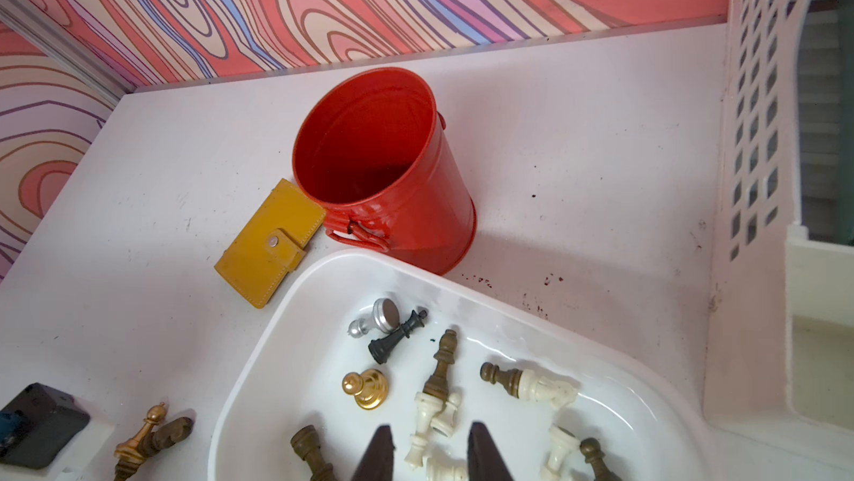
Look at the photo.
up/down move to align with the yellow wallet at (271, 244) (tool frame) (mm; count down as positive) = 69
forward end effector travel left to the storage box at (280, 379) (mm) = 123
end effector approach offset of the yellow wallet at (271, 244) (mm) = 236
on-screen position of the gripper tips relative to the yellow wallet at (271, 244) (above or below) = below
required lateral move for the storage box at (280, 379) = left
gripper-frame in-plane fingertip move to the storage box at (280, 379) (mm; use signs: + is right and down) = (-109, 110)
